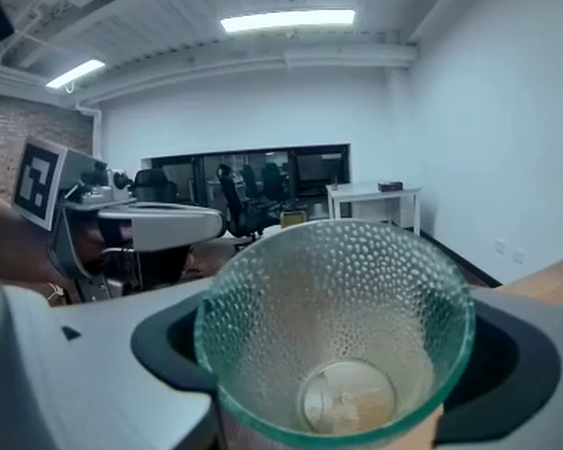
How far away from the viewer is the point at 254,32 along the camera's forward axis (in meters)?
2.252

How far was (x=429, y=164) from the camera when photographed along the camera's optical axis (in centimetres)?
206.5

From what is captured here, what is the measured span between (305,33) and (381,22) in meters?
1.039

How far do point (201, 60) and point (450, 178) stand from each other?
125.56 inches

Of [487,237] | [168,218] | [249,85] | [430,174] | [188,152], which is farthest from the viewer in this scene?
[188,152]

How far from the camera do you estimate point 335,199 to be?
2.115 meters

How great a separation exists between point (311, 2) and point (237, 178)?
2716 millimetres

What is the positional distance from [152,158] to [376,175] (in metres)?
3.711

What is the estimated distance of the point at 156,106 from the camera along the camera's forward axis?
3183 mm

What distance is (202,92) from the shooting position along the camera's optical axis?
9.799 ft

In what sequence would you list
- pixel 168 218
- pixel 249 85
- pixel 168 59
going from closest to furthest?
pixel 168 218 → pixel 168 59 → pixel 249 85

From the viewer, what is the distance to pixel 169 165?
3.689 metres

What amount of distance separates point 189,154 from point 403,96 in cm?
332.4

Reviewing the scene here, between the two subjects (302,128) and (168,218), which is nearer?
(168,218)

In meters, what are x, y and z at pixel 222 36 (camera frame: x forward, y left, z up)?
(2.340, 0.976, 2.508)

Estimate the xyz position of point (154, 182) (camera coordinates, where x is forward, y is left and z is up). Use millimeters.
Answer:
(2145, 1319, 375)

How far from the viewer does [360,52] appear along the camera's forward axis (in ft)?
6.005

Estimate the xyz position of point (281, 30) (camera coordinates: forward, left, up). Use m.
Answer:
(2.196, 0.142, 2.534)

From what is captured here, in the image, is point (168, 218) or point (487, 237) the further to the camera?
point (487, 237)

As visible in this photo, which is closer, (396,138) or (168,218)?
(168,218)

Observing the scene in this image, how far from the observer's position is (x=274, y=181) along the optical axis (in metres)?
3.497

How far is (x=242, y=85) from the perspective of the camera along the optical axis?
2.848m

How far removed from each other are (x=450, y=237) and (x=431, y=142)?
1.086m
